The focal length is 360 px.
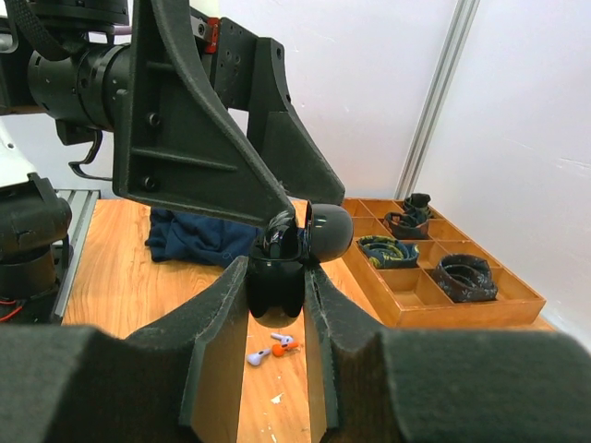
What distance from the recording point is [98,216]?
0.643 metres

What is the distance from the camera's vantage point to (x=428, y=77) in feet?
2.724

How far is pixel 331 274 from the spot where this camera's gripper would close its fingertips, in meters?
0.466

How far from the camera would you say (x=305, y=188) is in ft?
0.784

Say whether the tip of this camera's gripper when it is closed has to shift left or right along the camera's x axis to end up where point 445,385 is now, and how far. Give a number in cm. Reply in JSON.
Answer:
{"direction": "right", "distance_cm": 2.0}

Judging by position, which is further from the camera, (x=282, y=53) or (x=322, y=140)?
(x=322, y=140)

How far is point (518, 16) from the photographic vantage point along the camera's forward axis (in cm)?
65.5

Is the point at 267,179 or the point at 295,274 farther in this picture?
the point at 267,179

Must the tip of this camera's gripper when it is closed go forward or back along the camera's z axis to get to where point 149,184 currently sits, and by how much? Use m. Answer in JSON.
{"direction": "forward", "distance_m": 0.026}

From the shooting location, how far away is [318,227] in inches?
4.77

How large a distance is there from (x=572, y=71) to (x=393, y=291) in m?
0.455

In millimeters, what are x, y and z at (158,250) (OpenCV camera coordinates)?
(-210, 49, 560)

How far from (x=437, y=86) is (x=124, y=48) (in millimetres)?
788

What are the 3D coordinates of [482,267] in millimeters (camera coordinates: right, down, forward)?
(302, 77, 567)

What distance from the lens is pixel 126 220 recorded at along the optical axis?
649mm

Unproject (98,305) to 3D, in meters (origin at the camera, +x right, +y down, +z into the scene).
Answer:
(-0.249, 0.111, 0.457)

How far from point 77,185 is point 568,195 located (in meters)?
0.887

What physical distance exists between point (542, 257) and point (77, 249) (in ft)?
2.535

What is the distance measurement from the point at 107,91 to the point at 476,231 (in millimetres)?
743

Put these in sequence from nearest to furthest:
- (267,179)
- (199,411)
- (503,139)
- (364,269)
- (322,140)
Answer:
(199,411), (267,179), (364,269), (503,139), (322,140)

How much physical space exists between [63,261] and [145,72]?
0.449 m

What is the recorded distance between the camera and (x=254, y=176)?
0.161 m

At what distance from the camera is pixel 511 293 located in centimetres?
59.3

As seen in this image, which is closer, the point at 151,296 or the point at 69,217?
the point at 69,217

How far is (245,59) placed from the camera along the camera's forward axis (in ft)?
0.759

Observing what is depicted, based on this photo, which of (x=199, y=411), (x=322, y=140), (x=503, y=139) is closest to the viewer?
(x=199, y=411)

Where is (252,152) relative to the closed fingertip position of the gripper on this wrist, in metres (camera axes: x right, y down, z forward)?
(-0.012, -0.049, 0.012)
